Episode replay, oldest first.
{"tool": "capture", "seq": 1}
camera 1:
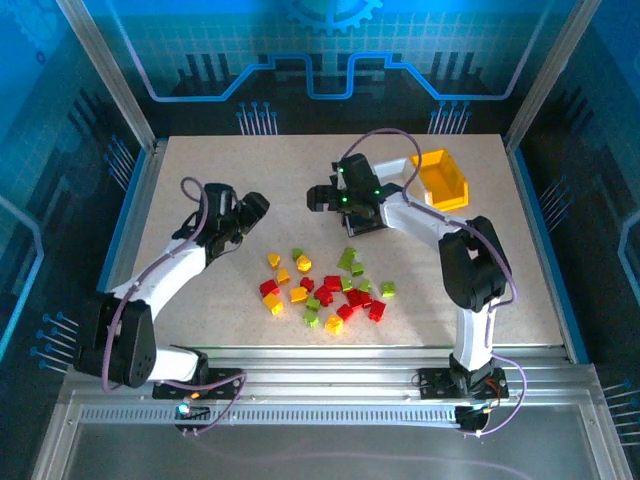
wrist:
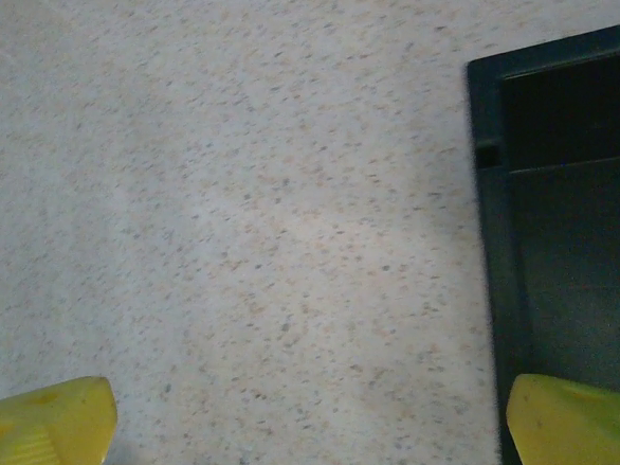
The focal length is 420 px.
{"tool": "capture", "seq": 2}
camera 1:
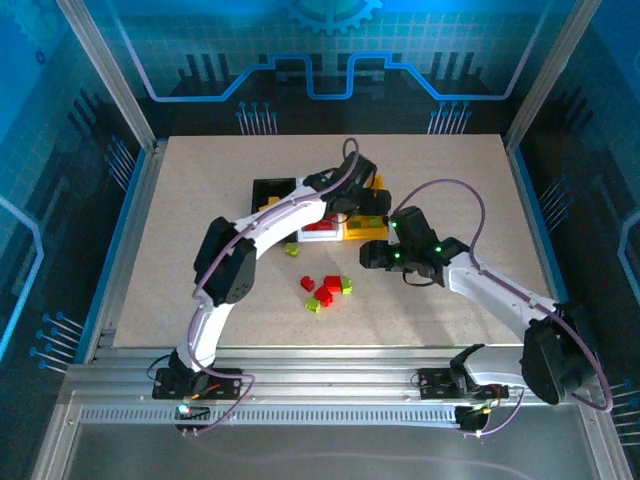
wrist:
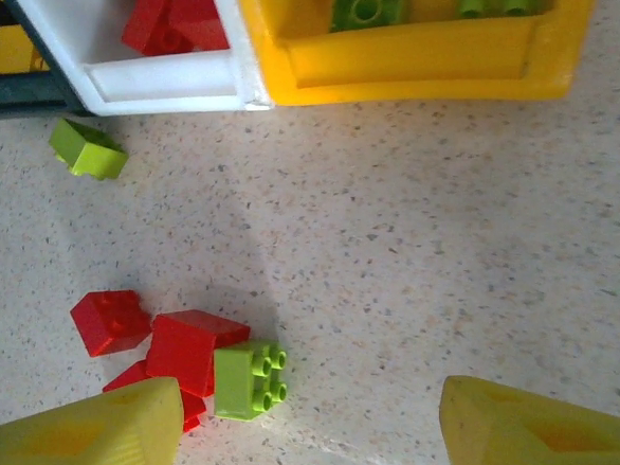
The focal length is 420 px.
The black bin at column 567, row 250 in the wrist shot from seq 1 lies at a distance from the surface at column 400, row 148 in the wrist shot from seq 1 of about 93mm.
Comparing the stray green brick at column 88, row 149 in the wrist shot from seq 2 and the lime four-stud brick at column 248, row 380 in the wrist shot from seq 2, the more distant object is the stray green brick.
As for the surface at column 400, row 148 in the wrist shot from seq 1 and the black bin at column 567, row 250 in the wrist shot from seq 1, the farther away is the surface at column 400, row 148 in the wrist shot from seq 1.
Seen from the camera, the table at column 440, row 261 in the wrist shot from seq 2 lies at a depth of 186mm.
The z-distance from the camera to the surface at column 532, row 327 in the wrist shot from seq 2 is 169mm.
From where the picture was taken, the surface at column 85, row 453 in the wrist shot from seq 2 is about 59mm away.
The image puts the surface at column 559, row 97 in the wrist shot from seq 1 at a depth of 147mm.
